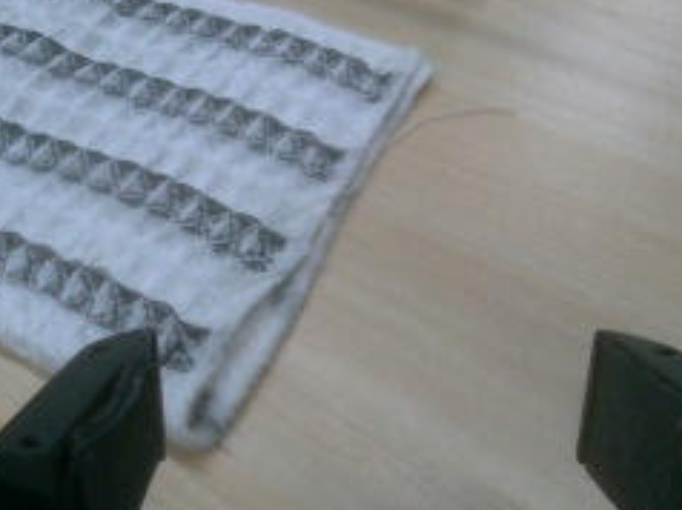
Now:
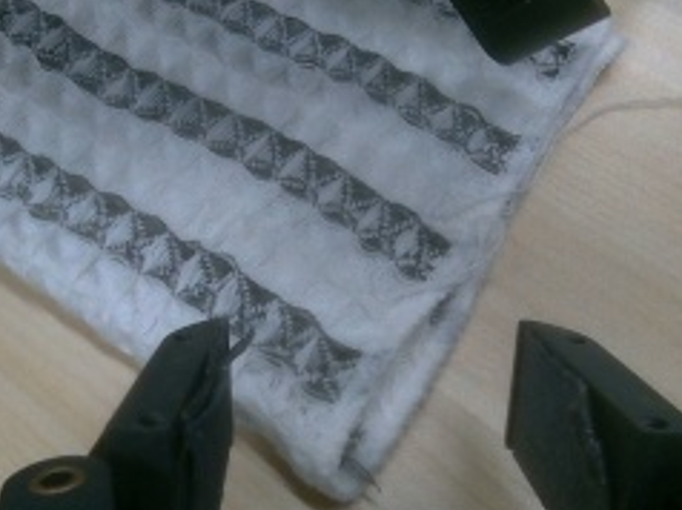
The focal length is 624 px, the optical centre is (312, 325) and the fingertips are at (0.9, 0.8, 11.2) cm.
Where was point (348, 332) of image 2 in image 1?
[199, 316]
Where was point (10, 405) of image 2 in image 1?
out of view
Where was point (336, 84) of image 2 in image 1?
[195, 127]
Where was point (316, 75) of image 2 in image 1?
[179, 122]
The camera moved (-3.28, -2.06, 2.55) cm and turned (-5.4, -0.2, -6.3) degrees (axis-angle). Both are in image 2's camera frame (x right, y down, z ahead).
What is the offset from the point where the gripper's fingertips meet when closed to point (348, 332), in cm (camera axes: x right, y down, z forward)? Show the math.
Same point in image 1: (199, 316)
Lens distortion: small
Without the rotation = (199, 316) rotated by (5.4, 0.2, 6.3) degrees = (205, 245)
Shift in x = 205 - 348 = -143 px
Pixels from centre = 205 - 312 = -107 px
Depth = (focal length · move right - pixels from centre · move ahead) / shift = (624 · (-3.28) - (-107) · 2.55) / (-143) = (-2046.72 - (-272.85)) / (-143) = -1773.87 / (-143) = 12.4 cm
Right of the camera = (x - centre x) · depth / focal length = (348 - 312) · 12.4 / 624 = 0.7 cm
Down from the camera = (y - centre y) · depth / focal length = (332 - 325) · 12.4 / 624 = 0.1 cm
From the fingertips = (right, down, depth) - fingertips = (0.7, 0.1, 12.4) - (0.9, 0.8, 11.2) = (-0.2, -0.7, 1.2) cm
Is that point where the fingertips would close? maybe
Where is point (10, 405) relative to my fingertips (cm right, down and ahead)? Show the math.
Same point in image 1: out of view, so can't triangulate
Depth ≈ 12.6 cm
Right of the camera = (x - centre x) · depth / focal length = (10 - 312) · 12.6 / 624 = -6.1 cm
Down from the camera = (y - centre y) · depth / focal length = (405 - 325) · 12.6 / 624 = 1.6 cm
From the fingertips = (right, down, depth) - fingertips = (-6.1, 1.6, 12.6) - (0.9, 0.8, 11.2) = (-7.0, 0.8, 1.4) cm
Is that point where the fingertips would close? no
